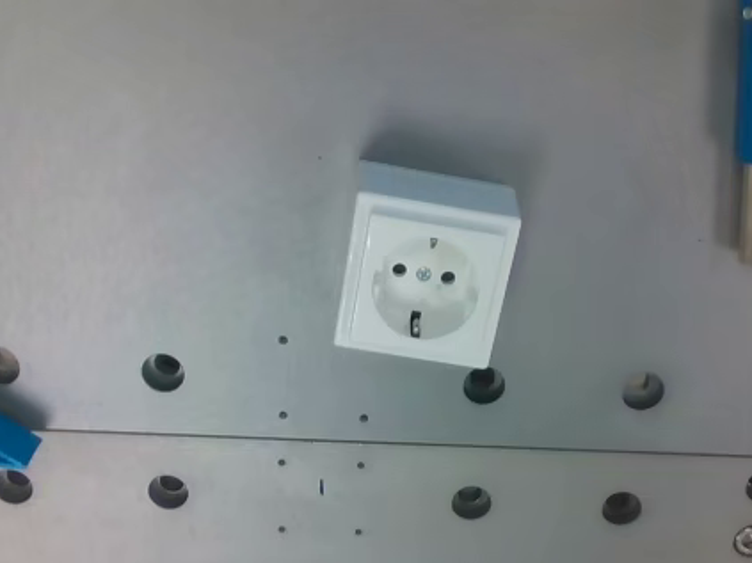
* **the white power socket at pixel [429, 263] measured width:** 6 cm.
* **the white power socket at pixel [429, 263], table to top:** 5 cm.
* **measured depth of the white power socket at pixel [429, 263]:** 41 cm.
